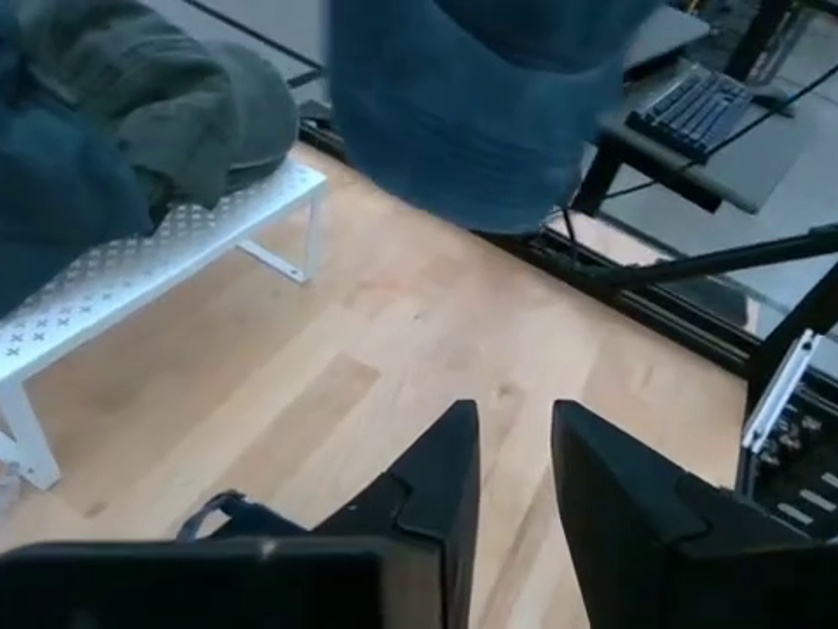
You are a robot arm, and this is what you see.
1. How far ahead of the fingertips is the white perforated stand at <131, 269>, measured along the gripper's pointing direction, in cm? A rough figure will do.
30 cm
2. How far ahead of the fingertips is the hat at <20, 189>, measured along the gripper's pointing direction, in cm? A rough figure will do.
24 cm
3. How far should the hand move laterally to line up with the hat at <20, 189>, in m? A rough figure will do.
left: 0.27 m
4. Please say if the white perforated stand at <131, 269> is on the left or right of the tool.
left
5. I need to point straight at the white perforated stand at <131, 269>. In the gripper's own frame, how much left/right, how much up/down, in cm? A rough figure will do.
left: 25 cm, down: 5 cm
